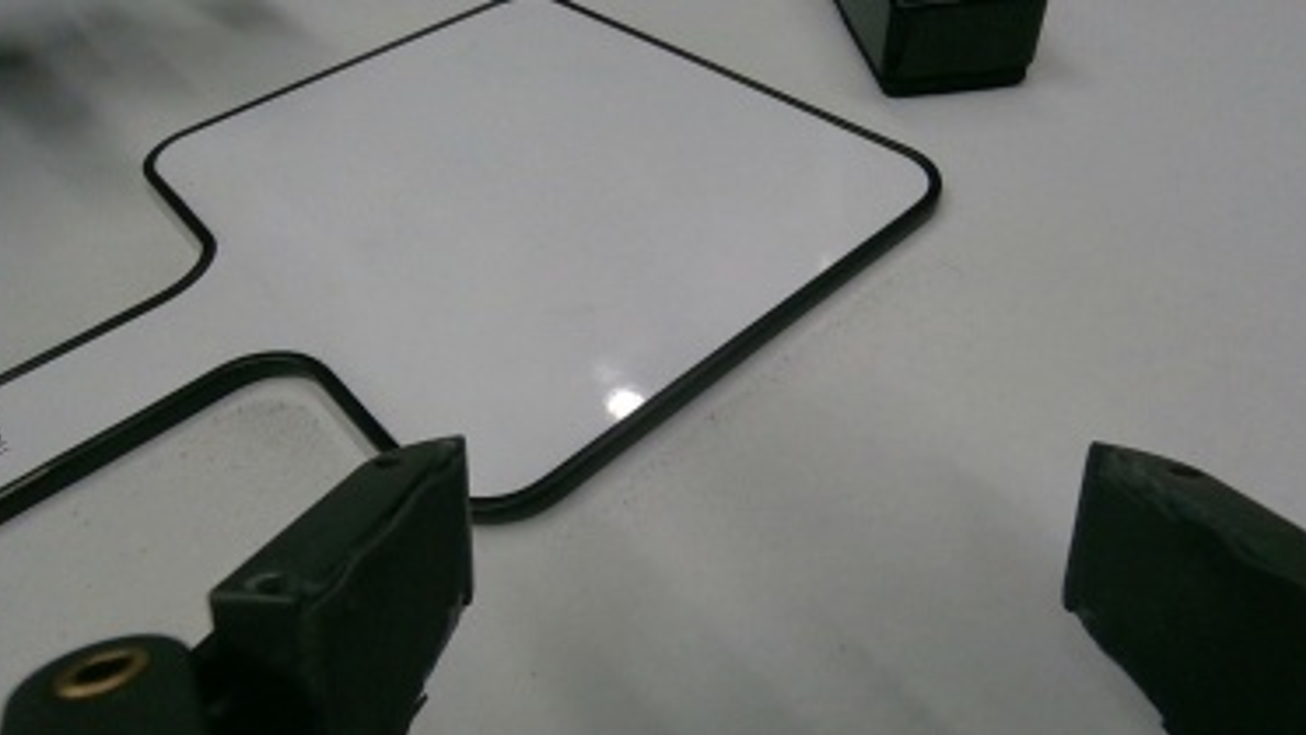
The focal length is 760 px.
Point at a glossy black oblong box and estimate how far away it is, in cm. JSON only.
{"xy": [943, 43], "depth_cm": 23.2}
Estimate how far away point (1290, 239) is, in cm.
19.1
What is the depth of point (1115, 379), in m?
0.165
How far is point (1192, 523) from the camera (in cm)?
7.5
